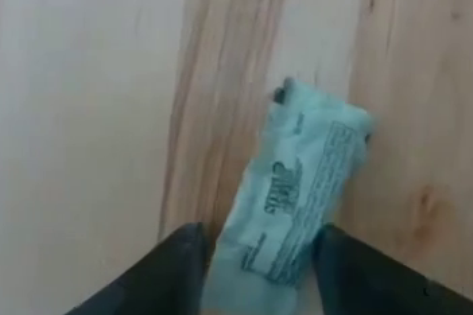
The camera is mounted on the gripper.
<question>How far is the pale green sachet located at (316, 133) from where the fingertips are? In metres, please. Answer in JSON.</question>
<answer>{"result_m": 0.038}</answer>
